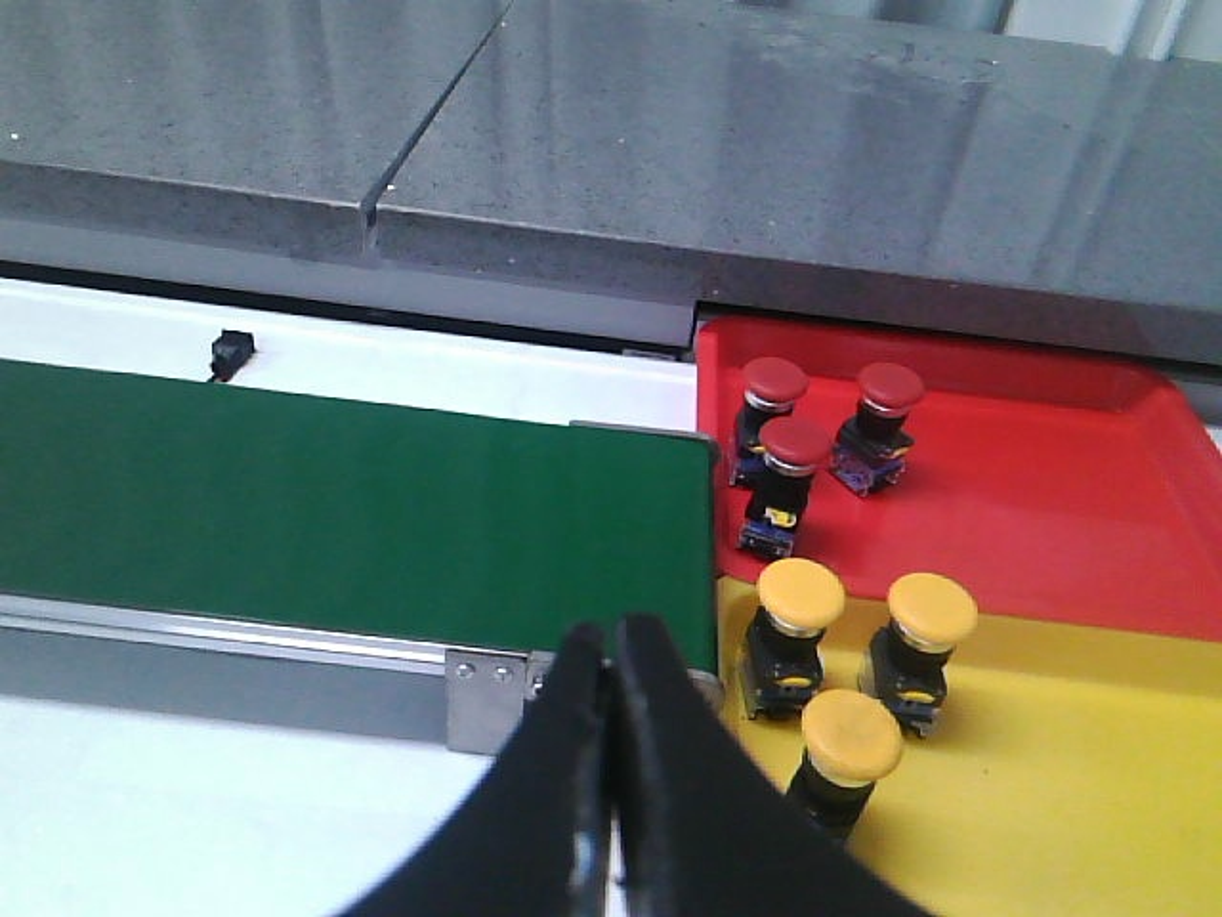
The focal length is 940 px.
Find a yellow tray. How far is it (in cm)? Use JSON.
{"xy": [1062, 791], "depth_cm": 42.7}
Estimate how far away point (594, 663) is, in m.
0.099
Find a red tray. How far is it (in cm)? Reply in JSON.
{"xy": [1058, 488], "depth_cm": 59.2}
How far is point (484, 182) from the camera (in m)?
0.655
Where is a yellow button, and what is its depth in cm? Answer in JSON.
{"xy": [854, 744], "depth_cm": 35.2}
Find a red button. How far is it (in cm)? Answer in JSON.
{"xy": [774, 377], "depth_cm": 53.2}
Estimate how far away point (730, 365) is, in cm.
66.2
